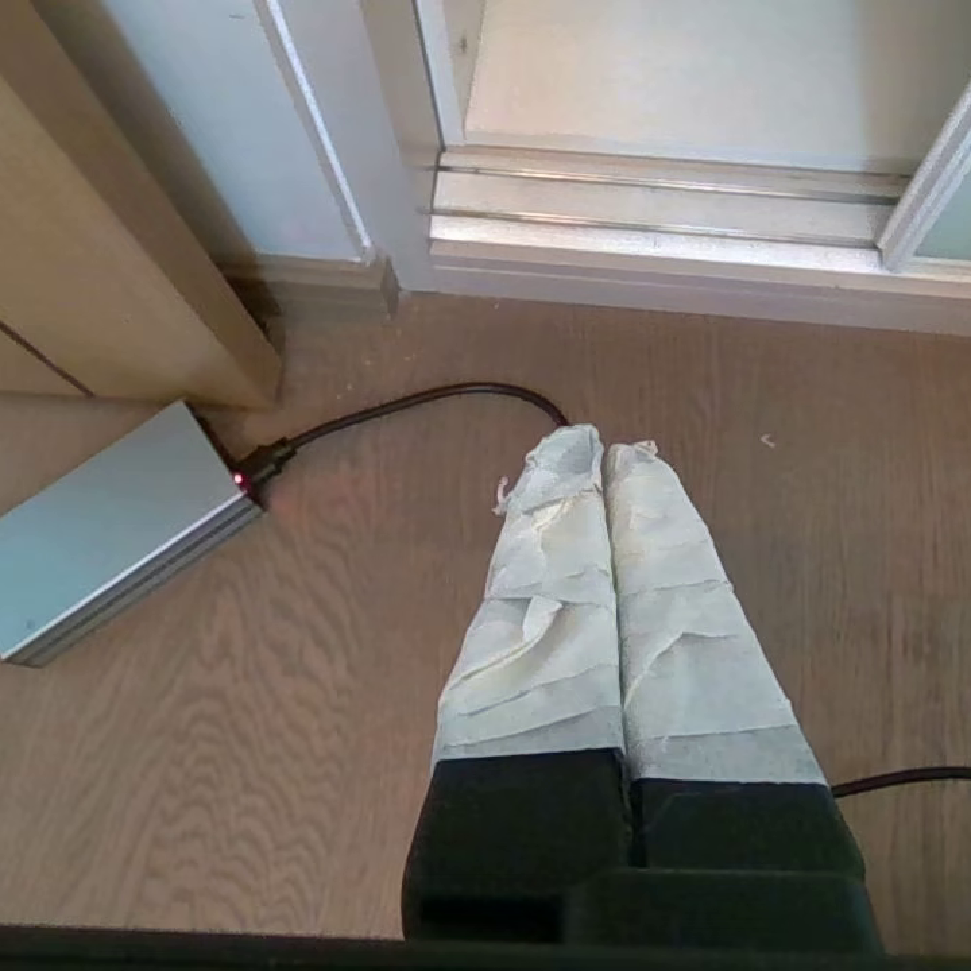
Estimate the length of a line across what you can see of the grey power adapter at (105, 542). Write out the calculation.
Real span ≈ 11.0 cm
Opposite edges: (62, 477), (141, 596)
Span in the image = √((141 − 62)² + (596 − 477)²) = 143 px
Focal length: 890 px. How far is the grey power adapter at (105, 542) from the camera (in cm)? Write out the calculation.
Depth = focal length × real span ÷ span in the image = 890 × 11.0 ÷ 143 = 68.5 cm
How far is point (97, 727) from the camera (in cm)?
67.3
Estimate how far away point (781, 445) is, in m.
0.719
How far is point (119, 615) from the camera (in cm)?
69.9
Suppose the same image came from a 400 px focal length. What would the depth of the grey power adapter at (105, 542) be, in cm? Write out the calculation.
Depth = focal length × real span ÷ span in the image = 400 × 11.0 ÷ 143 = 30.8 cm
